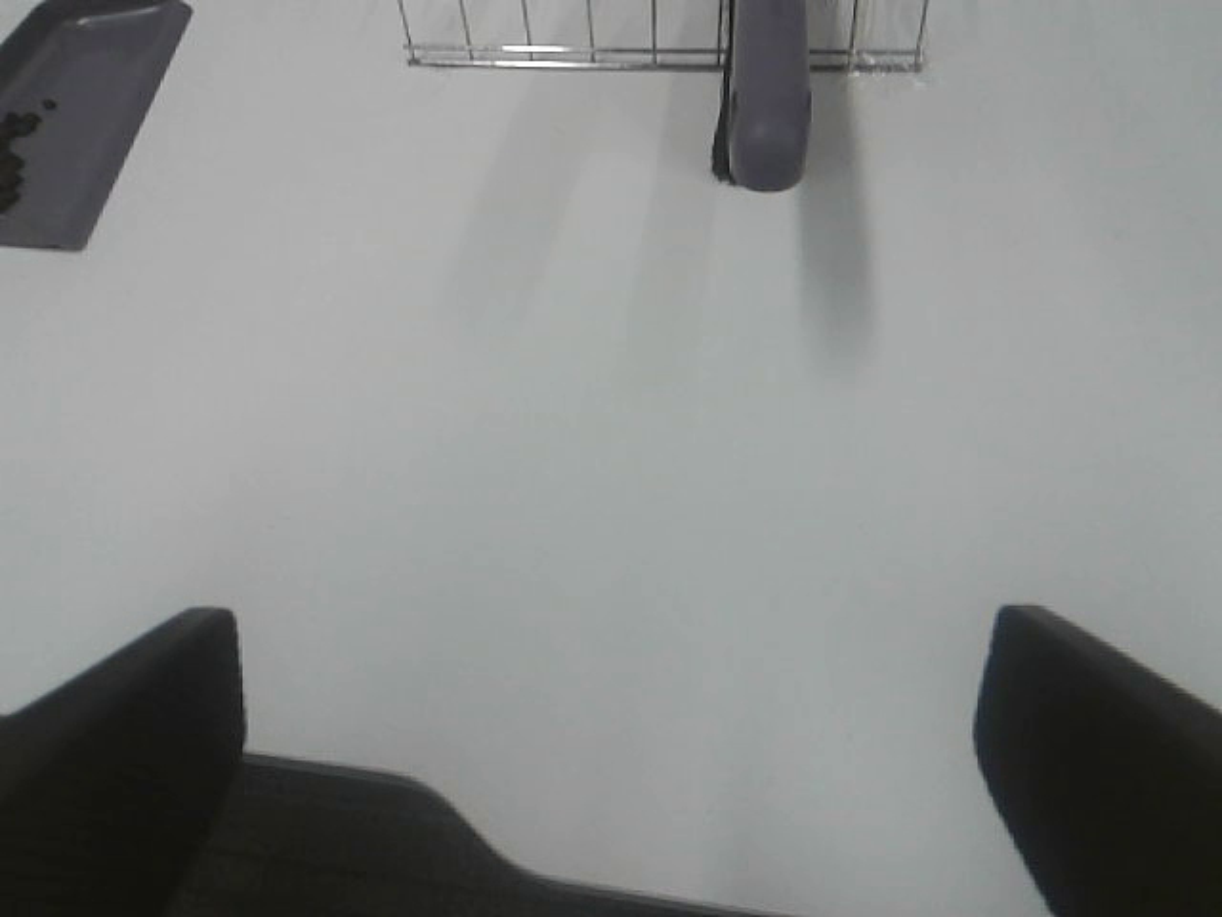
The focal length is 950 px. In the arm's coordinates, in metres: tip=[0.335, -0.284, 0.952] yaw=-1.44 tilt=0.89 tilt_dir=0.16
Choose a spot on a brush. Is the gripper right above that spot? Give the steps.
Brush: pixel (770, 85)
Spot straight below the gripper: (622, 864)
Gap right in the picture ~ 0.052 m
Gap up in the picture ~ 0.220 m
Picture right, in the arm's axes = (cos(yaw), sin(yaw)) = (cos(-1.44), sin(-1.44)) = (0.130, -0.991)
Picture up, in the arm's axes = (-sin(yaw), cos(yaw)) = (0.991, 0.130)
Move = gap right * picture right + gap up * picture up = 0.052 * (0.130, -0.991) + 0.220 * (0.991, 0.130) = (0.225, -0.023) m
New position = tip + move = (0.335, -0.284) + (0.225, -0.023) = (0.560, -0.307) m
Length of the move = sqrt(0.225**2 + (-0.023)**2) = 0.226 m
Lined up (within 0.02 m)? 0.226 >= 0.02, so no
